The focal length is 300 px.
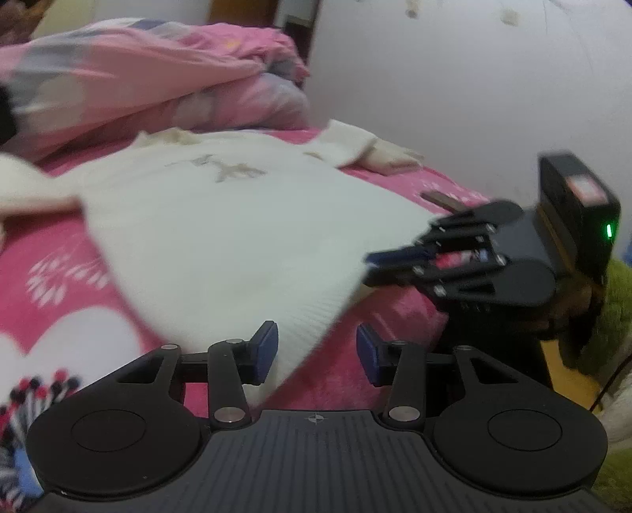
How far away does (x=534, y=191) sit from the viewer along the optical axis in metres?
1.077

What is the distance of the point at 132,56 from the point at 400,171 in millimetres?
657

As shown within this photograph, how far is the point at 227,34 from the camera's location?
671 millimetres

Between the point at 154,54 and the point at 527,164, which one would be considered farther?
the point at 527,164

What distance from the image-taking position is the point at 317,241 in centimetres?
29.1

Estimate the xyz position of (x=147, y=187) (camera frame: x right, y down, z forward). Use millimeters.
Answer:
(-224, -94, 334)

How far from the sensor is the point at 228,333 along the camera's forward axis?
0.564 ft

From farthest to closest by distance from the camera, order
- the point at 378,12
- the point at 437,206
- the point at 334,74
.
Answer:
the point at 334,74 → the point at 378,12 → the point at 437,206

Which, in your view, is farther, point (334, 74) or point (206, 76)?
point (334, 74)

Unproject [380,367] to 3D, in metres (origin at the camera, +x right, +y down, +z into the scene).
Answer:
(0.021, 0.037, 0.096)

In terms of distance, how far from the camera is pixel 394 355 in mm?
102

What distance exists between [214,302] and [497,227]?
0.727 feet

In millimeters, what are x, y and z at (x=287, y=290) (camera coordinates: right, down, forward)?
(-23, 23, 220)

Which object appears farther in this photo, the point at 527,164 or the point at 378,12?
the point at 378,12

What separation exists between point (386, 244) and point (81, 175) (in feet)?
1.507

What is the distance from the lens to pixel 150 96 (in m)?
0.491

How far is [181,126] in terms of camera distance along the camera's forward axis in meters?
0.644

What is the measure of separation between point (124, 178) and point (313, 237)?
11.51 inches

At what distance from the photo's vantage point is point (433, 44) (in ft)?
3.860

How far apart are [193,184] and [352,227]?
0.728ft

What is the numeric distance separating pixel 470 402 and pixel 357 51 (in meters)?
2.025

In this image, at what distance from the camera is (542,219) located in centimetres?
18.6

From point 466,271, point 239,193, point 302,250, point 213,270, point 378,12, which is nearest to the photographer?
point 466,271
